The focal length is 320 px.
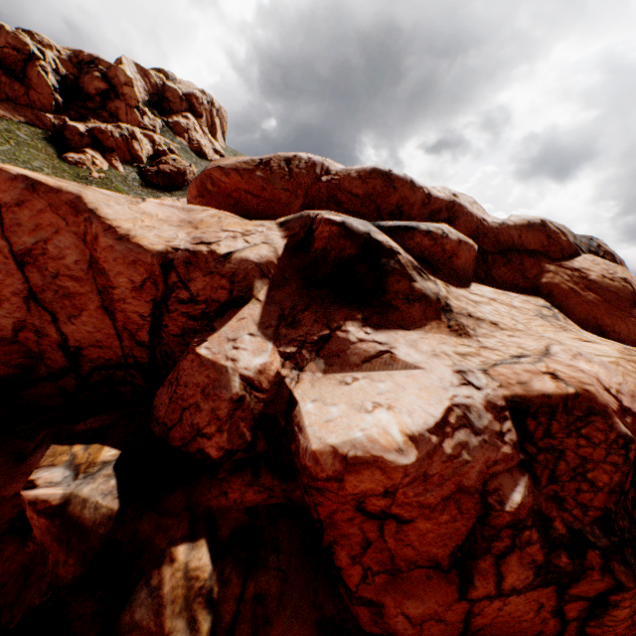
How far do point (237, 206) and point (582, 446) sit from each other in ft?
77.0

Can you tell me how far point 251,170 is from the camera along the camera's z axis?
23.0 meters

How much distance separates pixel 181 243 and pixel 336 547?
1438 cm

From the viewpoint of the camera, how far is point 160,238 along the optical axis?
15.9 meters

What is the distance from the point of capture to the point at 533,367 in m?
12.0

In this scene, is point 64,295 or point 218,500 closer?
point 218,500

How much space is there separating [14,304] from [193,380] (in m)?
10.9

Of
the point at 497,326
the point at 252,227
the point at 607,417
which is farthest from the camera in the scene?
the point at 252,227

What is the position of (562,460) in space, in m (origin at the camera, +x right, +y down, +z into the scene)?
(7.62, 4.44, 9.89)

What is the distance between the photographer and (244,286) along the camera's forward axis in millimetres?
14922

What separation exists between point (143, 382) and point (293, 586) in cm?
1145

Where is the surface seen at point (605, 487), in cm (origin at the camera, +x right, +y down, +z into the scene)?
(861, 507, 952)

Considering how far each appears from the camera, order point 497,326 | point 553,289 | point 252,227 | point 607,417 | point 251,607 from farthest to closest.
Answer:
point 553,289 → point 252,227 → point 497,326 → point 607,417 → point 251,607

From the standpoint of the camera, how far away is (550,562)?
29.7 ft

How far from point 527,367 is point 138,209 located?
64.8 ft

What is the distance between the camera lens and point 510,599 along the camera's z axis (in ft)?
30.4

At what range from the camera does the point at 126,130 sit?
5412 centimetres

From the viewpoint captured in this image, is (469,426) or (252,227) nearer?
(469,426)

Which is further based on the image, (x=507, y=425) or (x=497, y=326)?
(x=497, y=326)

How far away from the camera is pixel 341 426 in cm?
987

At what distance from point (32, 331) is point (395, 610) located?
63.1ft

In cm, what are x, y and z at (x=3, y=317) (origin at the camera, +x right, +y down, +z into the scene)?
(-1514, -2, 1530)

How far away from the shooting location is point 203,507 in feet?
34.3
